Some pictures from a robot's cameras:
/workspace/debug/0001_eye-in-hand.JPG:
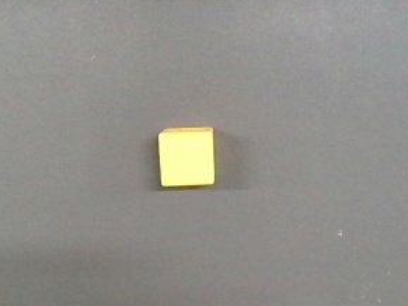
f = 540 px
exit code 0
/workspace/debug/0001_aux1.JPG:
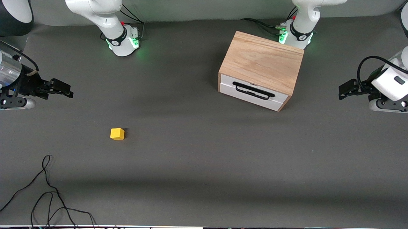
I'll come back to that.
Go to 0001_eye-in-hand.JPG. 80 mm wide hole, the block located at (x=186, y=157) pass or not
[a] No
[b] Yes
[b] Yes
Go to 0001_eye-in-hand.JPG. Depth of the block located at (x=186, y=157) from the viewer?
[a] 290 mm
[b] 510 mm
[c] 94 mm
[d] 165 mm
[b] 510 mm
